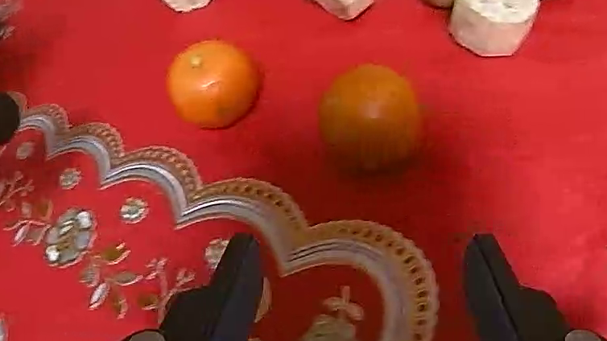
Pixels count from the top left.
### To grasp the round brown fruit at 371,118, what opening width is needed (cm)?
3.2 cm

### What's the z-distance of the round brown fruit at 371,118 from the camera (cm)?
14.8 cm

